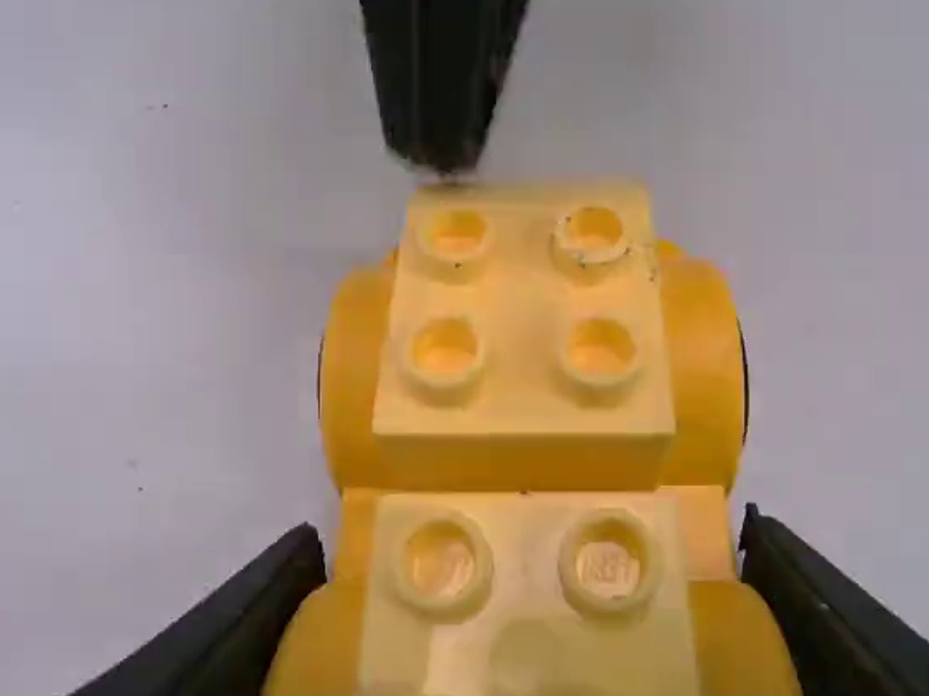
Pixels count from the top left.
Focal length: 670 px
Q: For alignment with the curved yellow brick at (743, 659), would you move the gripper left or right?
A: Right.
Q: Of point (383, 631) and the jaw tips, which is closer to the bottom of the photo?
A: Point (383, 631).
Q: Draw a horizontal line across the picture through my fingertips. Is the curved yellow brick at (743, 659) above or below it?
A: Below.
